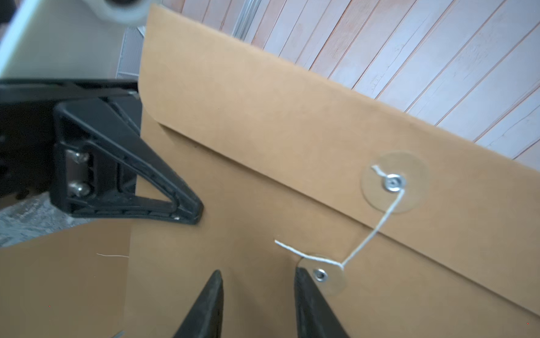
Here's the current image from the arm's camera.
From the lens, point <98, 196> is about 0.116 meters away.
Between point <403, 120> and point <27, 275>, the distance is 0.592 meters.
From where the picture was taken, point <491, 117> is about 0.461 meters away.
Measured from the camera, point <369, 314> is 0.104 meters away.
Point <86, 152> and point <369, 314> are 0.163 meters apart.
